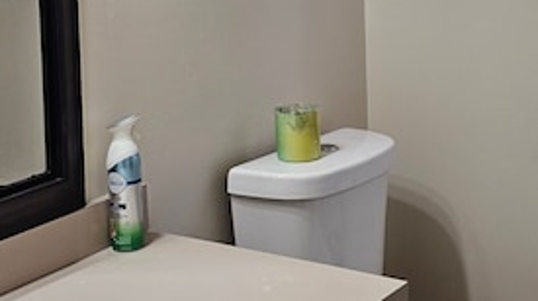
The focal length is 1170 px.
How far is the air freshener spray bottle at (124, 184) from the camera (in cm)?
197.9
